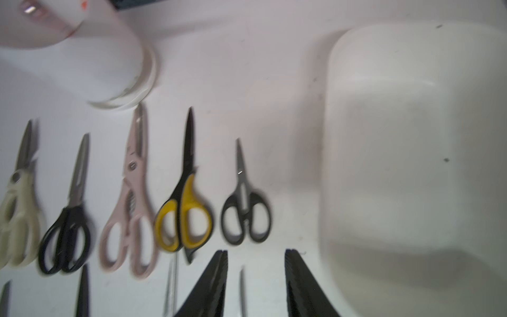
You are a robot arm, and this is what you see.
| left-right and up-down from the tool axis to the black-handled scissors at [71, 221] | left by 0.225 m, then down by 0.076 m |
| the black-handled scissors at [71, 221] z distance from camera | 0.219 m |
